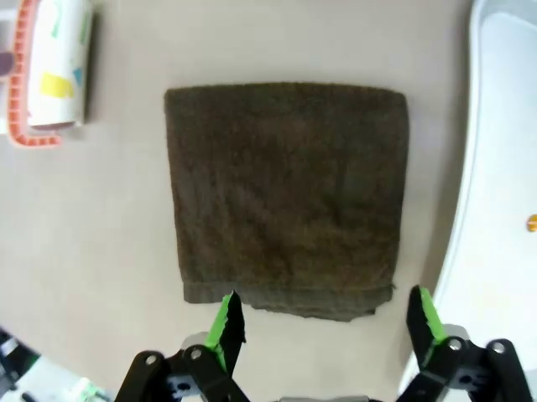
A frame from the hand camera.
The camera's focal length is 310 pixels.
Give the depth of the folded brown towel relative to the camera. Use m. A rough figure will do. Just the number.
Answer: 0.20
Any idea how wide the folded brown towel is? Use m. A rough figure will do. Just the number.
Answer: 0.16
